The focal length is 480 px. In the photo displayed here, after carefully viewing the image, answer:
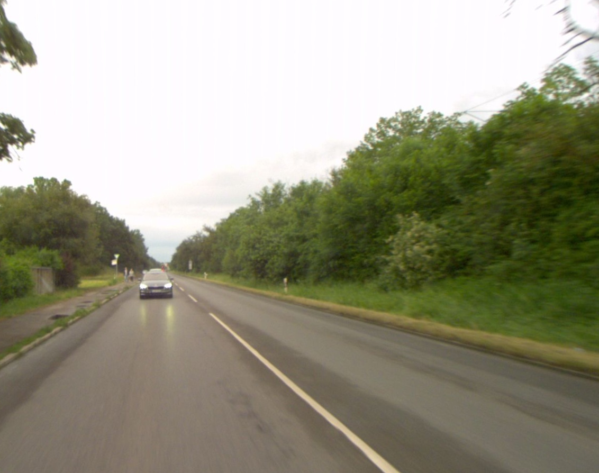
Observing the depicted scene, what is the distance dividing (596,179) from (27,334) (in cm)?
1668

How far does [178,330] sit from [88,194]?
90.3 ft

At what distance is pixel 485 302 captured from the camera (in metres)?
16.3

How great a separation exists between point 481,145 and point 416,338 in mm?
12231

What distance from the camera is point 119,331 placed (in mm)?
11928

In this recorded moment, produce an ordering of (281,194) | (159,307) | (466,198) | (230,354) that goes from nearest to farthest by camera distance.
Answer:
(230,354) < (159,307) < (466,198) < (281,194)

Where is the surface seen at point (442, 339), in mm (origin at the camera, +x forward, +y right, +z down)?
(11500, 2804, 2248)

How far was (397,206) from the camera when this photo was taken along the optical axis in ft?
82.4

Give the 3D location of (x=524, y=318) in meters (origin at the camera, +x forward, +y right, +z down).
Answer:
(14.36, 5.33, 2.15)

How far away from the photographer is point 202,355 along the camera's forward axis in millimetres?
8657

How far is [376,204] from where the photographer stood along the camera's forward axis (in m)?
26.0

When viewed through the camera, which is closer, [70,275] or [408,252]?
[408,252]

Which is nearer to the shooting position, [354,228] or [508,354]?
[508,354]

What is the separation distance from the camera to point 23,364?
751cm

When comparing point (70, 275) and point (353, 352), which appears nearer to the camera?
point (353, 352)

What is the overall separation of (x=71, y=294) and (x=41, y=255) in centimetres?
452

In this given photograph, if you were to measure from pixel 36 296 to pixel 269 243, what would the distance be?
20.4 metres

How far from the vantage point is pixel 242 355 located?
873cm

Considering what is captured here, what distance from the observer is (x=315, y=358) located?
29.0 feet

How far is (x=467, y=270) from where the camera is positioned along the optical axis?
2118 cm

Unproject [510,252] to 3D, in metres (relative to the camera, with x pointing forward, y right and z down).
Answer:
(18.66, 6.45, 0.61)

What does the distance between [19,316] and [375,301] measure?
12.9 m

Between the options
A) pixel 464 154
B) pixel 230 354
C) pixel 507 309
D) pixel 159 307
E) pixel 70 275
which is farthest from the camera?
pixel 70 275
